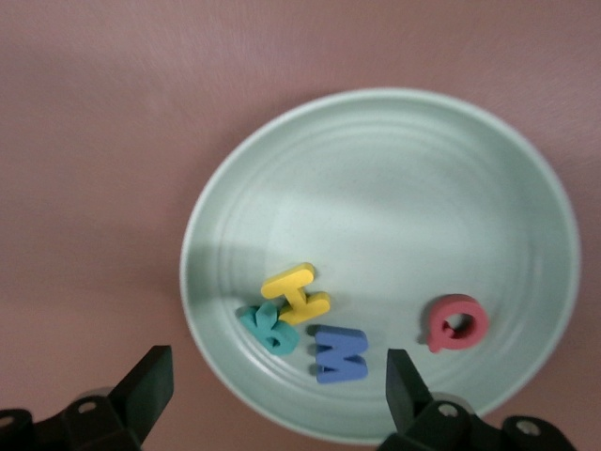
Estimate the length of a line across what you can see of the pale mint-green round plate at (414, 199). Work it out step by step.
True size ≈ 19.5 cm
Opposite edges: (186, 313), (571, 210)
Apparent size = √((571 − 186)² + (313 − 210)²) = 399 px
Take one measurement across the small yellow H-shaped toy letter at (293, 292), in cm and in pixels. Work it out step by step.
True size ≈ 3.1 cm
Opposite edges: (285, 272), (306, 320)
Apparent size = √((306 − 285)² + (320 − 272)²) = 52 px
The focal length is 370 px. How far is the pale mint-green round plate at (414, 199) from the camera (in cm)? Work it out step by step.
Distance from the camera = focal length × true size ÷ apparent size = 370 × 19.5 ÷ 399 = 18.1 cm
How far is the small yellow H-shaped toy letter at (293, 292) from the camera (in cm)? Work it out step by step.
Distance from the camera = focal length × true size ÷ apparent size = 370 × 3.1 ÷ 52 = 22.1 cm
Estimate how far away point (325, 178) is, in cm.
19.2
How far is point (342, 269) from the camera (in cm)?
20.9
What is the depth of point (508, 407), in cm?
24.1
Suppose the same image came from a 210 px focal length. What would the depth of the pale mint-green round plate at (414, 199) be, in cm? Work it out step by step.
Distance from the camera = focal length × true size ÷ apparent size = 210 × 19.5 ÷ 399 = 10.3 cm
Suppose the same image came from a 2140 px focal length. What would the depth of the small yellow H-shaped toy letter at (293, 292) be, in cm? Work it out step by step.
Distance from the camera = focal length × true size ÷ apparent size = 2140 × 3.1 ÷ 52 = 127.6 cm
